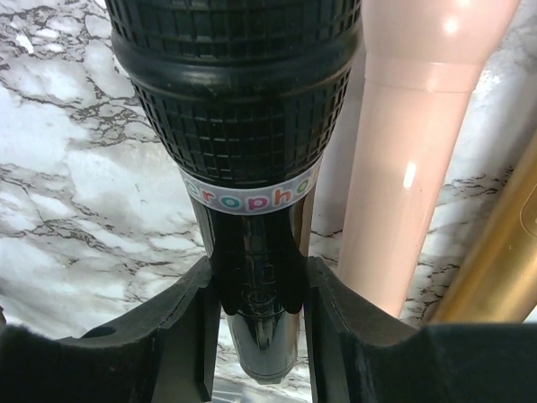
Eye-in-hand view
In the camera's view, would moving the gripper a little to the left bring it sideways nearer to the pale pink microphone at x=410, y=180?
no

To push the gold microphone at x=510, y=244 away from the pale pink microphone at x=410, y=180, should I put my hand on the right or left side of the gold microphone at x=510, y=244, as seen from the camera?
left

